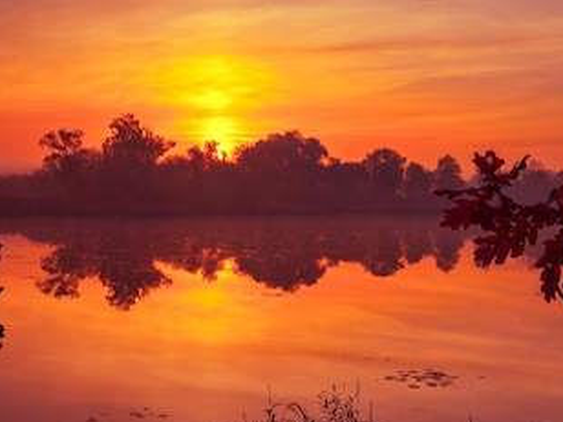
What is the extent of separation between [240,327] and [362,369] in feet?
20.5

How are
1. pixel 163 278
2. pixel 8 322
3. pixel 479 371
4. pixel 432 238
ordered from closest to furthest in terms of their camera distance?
pixel 479 371, pixel 8 322, pixel 163 278, pixel 432 238

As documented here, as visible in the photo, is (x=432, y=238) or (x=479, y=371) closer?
(x=479, y=371)

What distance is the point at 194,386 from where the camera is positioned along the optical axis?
17093mm

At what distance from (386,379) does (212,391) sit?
4.00m

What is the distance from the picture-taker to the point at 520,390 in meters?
17.4

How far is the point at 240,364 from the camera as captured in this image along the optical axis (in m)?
19.4

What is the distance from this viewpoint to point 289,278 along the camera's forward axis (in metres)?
37.8

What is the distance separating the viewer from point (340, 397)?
1626 centimetres

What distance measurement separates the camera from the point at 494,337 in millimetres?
23763

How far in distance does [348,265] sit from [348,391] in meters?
27.7

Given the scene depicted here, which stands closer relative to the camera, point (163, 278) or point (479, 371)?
point (479, 371)

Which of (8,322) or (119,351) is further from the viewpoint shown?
(8,322)

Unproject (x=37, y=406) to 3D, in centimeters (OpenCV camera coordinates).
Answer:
(-456, 365, 1518)

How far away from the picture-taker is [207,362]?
19485mm

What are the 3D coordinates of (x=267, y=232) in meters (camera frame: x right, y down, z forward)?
(-1.21, 1.93, 71.04)

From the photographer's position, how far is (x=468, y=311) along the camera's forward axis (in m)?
28.7

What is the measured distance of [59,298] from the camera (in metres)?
29.2

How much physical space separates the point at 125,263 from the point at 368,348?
2255 centimetres

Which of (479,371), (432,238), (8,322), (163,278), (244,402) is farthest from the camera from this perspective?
(432,238)

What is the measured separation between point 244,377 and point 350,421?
5398mm

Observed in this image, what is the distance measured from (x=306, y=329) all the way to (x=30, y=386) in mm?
9611

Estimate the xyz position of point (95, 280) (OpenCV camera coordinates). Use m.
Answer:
(-7.97, 2.98, 34.65)
